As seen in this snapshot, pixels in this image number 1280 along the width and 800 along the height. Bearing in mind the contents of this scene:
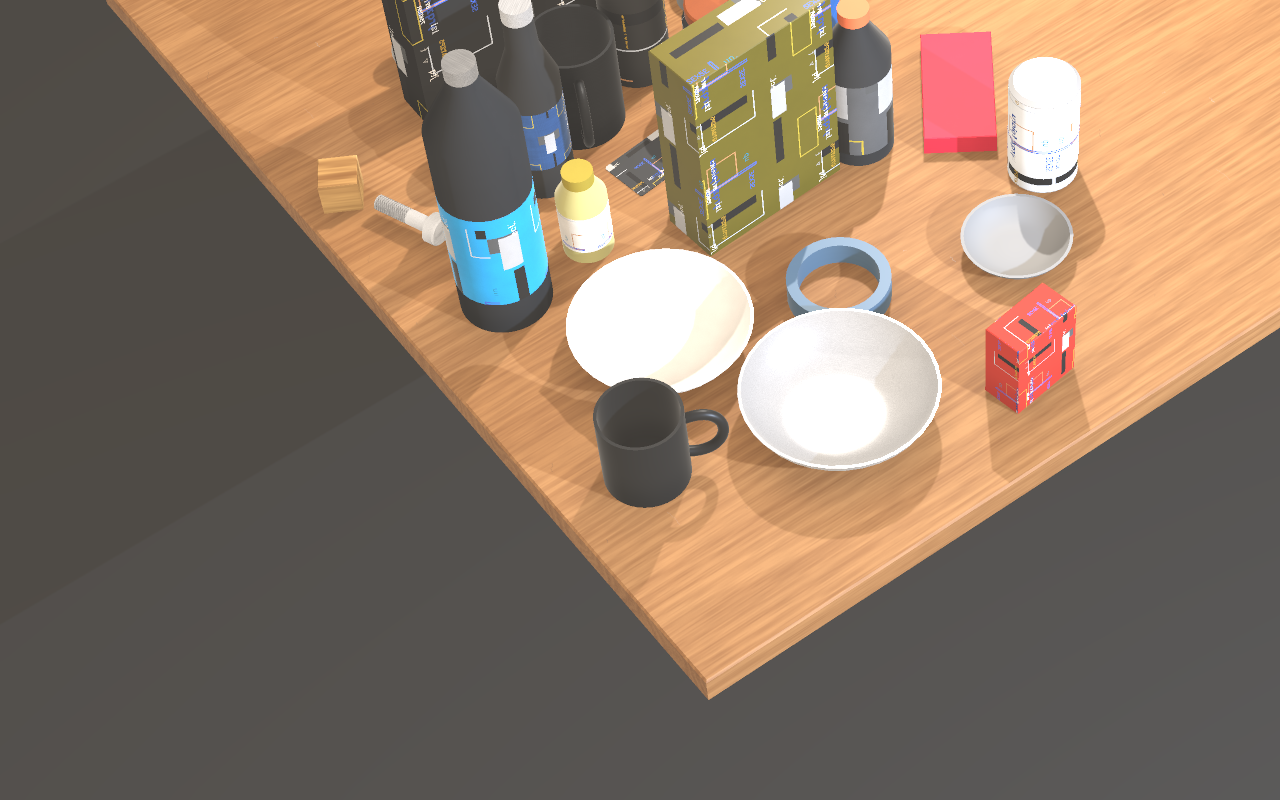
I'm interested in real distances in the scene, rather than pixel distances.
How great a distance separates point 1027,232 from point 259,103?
30.84 inches

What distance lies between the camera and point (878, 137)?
8.726ft

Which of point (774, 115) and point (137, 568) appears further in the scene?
point (137, 568)

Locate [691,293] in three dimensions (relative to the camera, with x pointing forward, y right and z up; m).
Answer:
(2.592, 0.048, 0.099)

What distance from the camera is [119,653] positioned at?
10.479 ft

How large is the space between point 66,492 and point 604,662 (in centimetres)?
70.5

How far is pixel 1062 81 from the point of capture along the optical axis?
100.75 inches

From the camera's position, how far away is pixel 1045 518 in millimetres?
3187

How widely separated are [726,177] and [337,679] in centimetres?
88.0

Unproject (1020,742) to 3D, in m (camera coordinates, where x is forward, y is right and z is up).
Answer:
(3.012, 0.409, -0.368)

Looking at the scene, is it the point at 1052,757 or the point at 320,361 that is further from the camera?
the point at 320,361

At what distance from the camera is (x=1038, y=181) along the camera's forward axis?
262.3cm

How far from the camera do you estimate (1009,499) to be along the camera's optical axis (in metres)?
2.454

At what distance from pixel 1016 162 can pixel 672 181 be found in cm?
32.3

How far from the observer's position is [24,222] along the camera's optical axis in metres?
3.623

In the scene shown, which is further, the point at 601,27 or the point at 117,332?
the point at 117,332

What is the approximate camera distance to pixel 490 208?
2464 mm
